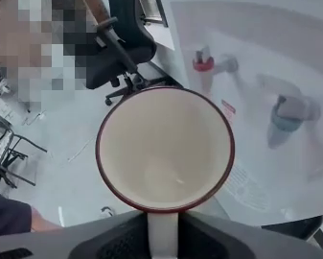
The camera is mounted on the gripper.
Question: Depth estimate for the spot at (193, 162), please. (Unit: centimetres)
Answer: 9 cm

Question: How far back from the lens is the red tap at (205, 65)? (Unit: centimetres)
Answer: 16 cm

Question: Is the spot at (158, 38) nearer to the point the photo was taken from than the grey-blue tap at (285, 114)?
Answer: no

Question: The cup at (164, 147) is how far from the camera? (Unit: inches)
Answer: 4 in

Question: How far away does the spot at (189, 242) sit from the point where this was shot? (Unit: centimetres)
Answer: 8 cm

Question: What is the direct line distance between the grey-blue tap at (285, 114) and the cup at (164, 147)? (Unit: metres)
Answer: 0.09 m

